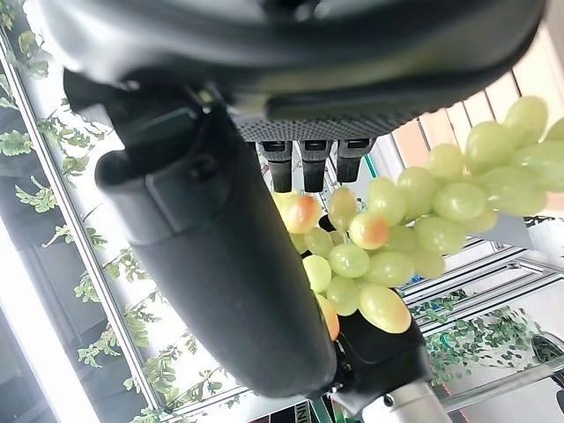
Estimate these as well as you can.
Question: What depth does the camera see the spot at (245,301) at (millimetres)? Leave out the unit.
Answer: 73

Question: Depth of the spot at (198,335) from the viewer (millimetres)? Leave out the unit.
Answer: 80

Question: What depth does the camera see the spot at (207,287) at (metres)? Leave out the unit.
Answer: 0.070

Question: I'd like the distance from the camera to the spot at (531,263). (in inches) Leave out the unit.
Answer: 42.0

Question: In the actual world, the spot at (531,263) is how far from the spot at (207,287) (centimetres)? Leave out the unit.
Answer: 146.6

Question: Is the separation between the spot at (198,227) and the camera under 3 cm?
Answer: no

